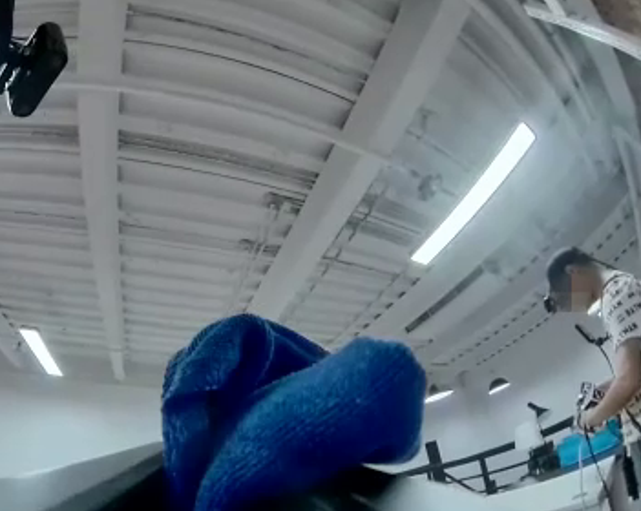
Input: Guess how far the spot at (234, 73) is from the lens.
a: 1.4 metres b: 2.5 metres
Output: a
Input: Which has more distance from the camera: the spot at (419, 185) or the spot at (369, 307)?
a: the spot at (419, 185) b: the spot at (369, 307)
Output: b
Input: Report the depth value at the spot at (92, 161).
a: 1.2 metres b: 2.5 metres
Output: a
